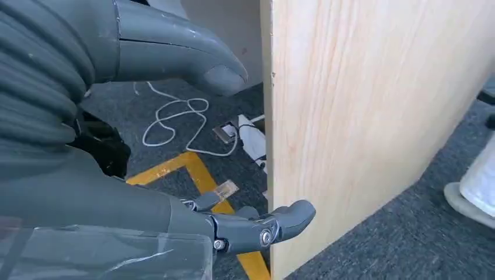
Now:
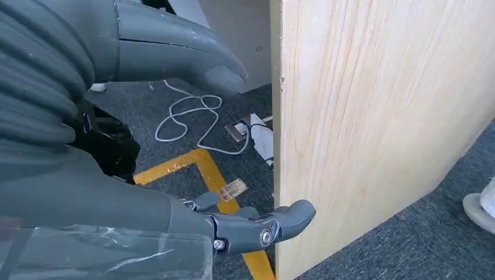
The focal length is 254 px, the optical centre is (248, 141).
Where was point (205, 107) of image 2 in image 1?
[192, 110]
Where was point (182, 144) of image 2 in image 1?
[171, 148]
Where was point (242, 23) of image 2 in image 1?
[226, 25]
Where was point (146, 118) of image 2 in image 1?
[133, 123]
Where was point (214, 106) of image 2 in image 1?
[201, 109]
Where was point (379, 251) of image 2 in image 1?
[369, 242]
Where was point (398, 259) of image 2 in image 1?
[387, 249]
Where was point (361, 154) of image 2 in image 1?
[349, 147]
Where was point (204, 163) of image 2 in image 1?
[194, 166]
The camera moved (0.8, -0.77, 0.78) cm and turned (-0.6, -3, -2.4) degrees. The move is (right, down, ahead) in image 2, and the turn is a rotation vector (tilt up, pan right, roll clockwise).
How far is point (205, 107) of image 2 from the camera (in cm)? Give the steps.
Same point in image 1: (192, 110)
Lens distortion: small
Corrected for the turn = (192, 110) rotated by (0.6, 3, 2.4) degrees = (207, 106)
Parallax in x = 207 − 205 = 2 px, too small to triangulate
Estimated depth ≈ 126.6 cm
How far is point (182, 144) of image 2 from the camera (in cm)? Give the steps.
Same point in image 1: (171, 148)
Lens distortion: small
Corrected for the turn = (171, 148) rotated by (0.6, 3, 2.4) degrees = (185, 142)
Parallax in x = 185 − 182 = 3 px, too small to triangulate
Estimated depth ≈ 109.3 cm
